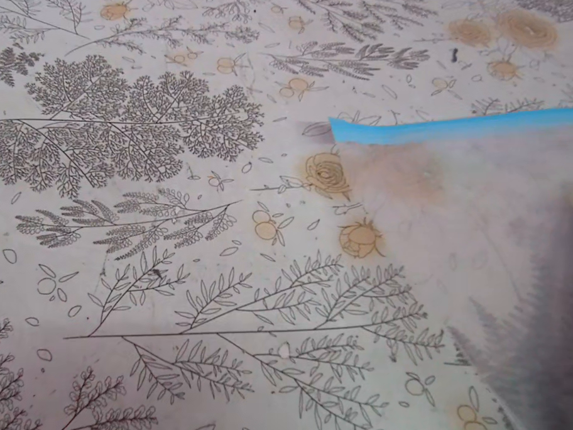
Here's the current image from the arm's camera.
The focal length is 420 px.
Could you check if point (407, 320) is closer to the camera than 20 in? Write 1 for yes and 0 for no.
1
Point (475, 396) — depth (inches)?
It's roughly 7.6 in from the lens.
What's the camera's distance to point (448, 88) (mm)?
303 mm or so.
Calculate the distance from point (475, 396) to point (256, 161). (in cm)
Around 13.7 cm, point to point.
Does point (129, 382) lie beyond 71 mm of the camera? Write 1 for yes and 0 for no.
1
